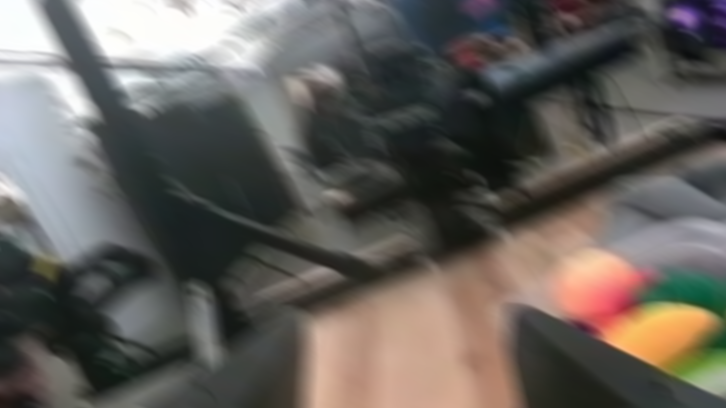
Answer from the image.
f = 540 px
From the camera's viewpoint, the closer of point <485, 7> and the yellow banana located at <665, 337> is the yellow banana located at <665, 337>.
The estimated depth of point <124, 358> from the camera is 88.1 cm.
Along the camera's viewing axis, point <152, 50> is 476.5 cm out.
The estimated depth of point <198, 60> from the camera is 488.7 cm.
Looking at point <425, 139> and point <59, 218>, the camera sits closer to point <425, 139>.
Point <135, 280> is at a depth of 82.0 cm.
